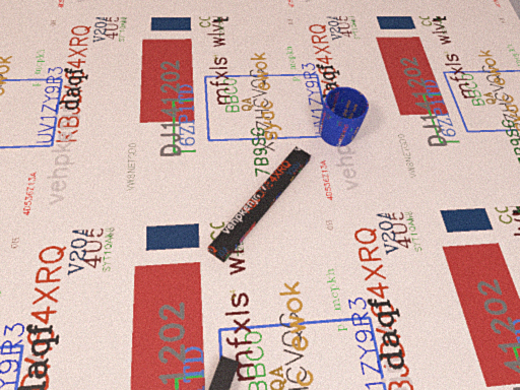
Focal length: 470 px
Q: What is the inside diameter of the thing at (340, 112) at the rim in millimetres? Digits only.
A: 39
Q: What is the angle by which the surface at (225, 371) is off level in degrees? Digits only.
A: 0
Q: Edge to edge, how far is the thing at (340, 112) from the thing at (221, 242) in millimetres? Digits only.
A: 29
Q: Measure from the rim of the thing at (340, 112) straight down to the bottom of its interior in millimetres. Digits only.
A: 44
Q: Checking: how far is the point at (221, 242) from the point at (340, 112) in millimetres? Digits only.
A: 196
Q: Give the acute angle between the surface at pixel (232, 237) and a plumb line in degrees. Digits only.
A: 89
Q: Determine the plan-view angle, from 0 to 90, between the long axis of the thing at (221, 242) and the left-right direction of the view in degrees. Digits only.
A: 54
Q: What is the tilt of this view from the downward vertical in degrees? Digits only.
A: 31
